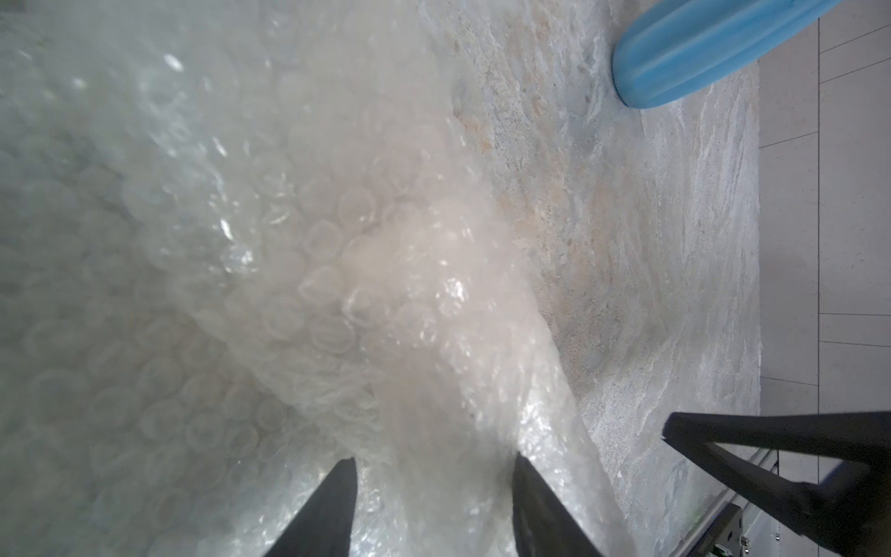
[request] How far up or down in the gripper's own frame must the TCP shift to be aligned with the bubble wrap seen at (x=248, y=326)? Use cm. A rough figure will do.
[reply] 3 cm up
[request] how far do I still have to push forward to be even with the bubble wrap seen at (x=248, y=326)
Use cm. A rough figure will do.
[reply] 2 cm
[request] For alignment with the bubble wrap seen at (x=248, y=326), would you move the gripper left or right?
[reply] Left
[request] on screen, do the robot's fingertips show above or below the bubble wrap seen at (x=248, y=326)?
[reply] Below
